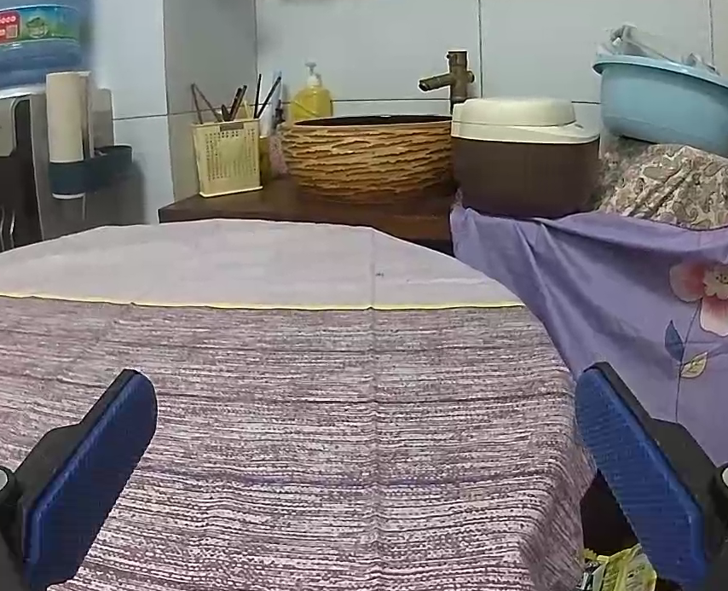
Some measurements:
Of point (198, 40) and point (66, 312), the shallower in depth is point (66, 312).
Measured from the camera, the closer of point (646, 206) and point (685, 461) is point (685, 461).
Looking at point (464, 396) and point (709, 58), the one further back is point (709, 58).
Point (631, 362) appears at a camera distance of 69.9 centimeters.
